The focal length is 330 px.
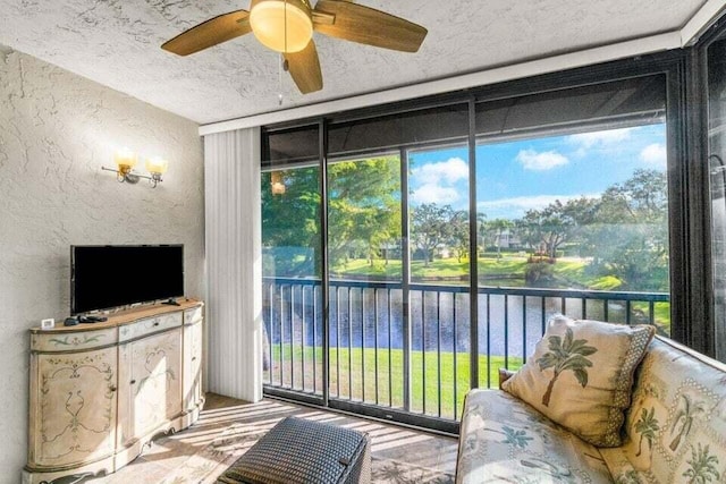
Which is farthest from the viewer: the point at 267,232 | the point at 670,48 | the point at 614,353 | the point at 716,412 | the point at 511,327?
the point at 267,232

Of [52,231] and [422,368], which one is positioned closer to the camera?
[52,231]

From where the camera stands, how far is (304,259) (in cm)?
291

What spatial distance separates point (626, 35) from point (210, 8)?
2.27m

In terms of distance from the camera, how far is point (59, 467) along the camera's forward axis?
6.09 feet

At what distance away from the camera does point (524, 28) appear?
1794mm

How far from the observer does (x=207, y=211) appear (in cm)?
311

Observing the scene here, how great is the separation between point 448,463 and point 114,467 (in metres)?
2.07

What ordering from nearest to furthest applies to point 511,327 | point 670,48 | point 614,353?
point 614,353, point 670,48, point 511,327

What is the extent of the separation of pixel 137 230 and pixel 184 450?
1658mm

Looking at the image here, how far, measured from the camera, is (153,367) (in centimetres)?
227

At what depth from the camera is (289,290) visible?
9.96 feet

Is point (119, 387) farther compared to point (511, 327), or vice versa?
point (511, 327)

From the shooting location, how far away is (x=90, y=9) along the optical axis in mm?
1606

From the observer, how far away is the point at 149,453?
2189mm

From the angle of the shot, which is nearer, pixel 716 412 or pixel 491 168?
pixel 716 412

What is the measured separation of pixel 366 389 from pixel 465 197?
182cm

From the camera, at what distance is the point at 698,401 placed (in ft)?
3.44

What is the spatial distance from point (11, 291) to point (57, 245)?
35cm

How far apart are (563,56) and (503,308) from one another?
172cm

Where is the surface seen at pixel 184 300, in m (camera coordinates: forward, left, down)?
(2.76, 1.51, 0.50)

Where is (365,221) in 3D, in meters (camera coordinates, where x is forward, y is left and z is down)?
(2.72, -0.02, -0.17)

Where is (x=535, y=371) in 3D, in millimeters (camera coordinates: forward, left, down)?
(1585, -839, 627)
